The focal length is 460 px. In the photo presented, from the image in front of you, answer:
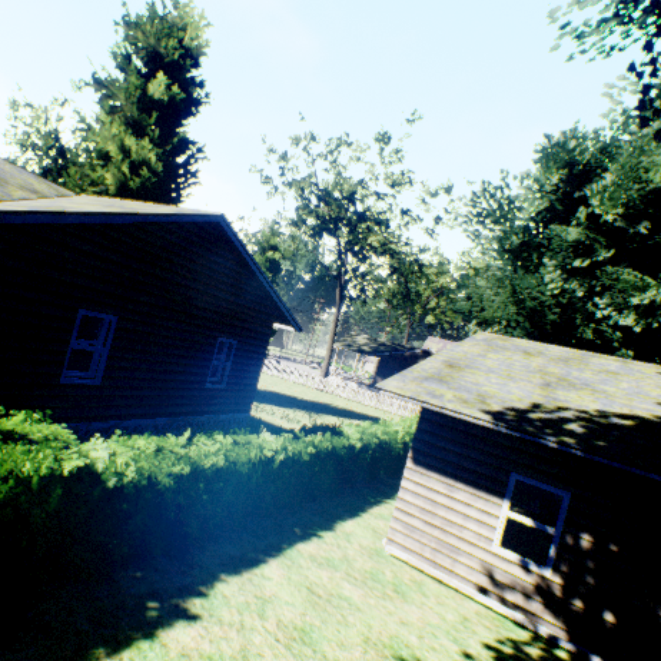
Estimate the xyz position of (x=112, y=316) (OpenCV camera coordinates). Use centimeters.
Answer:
(-489, -31, 977)

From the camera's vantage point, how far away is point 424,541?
10.1 metres

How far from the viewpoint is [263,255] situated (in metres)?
52.9

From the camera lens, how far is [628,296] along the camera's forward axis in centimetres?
1890

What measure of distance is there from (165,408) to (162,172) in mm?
16933

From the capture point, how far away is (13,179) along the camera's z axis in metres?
10.3

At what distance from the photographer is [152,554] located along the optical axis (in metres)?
7.40

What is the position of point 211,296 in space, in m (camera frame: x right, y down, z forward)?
(-3.46, -0.97, 12.85)

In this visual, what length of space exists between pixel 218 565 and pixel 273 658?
7.09 ft

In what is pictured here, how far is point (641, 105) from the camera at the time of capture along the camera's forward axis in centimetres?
833

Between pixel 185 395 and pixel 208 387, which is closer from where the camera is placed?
pixel 185 395

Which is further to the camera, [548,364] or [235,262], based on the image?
[235,262]

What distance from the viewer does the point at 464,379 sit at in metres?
10.7

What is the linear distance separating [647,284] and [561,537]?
1392cm

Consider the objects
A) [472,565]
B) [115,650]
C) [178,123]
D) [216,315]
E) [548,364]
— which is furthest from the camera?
[178,123]

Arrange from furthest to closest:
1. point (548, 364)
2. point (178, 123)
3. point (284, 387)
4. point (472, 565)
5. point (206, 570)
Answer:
point (284, 387), point (178, 123), point (548, 364), point (472, 565), point (206, 570)

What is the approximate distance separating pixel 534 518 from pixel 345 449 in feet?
28.8

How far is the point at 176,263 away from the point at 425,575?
916 cm

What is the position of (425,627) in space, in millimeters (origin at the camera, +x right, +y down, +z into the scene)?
(1564, 4993, 7864)

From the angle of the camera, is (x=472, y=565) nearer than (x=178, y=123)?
Yes

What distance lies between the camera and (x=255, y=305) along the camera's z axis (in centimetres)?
1510

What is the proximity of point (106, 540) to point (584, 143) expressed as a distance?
79.3 feet

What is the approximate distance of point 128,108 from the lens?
2339 cm
